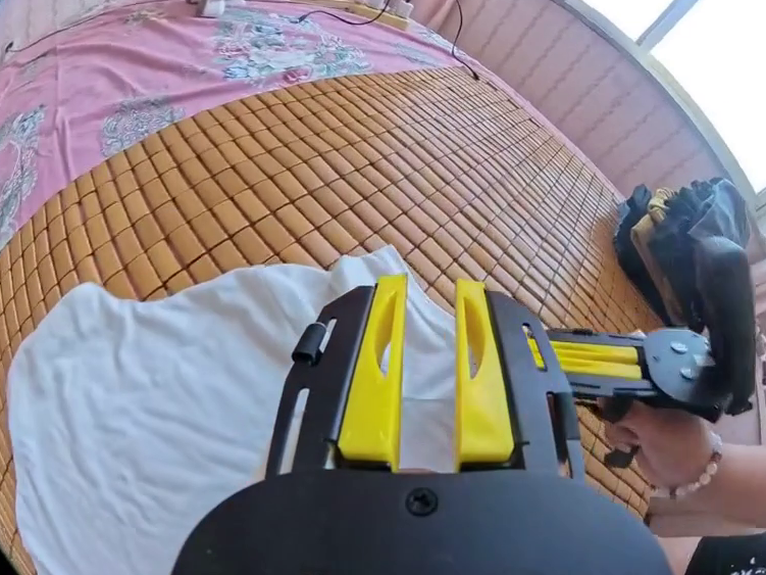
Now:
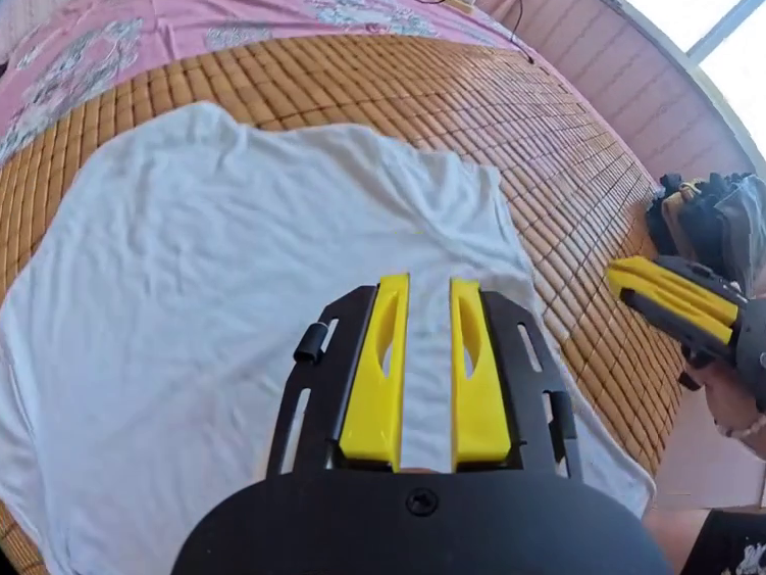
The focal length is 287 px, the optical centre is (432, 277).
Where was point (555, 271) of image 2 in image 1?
hidden
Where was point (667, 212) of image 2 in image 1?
[637, 240]
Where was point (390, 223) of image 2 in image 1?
hidden
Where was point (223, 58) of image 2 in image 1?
[118, 170]
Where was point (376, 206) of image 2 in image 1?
hidden
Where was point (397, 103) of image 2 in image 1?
[322, 195]
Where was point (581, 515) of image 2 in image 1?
on the gripper
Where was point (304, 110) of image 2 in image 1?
[209, 244]
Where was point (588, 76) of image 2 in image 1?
[535, 77]
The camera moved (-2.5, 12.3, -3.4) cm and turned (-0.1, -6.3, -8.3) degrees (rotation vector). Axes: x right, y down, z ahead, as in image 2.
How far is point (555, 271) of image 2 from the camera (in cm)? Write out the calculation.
Same point in image 1: hidden, so can't triangulate
Depth ≈ 32.1 cm
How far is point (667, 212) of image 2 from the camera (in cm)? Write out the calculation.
Same point in image 1: (637, 240)
Lens distortion: too large to triangulate
Depth ≈ 45.9 cm
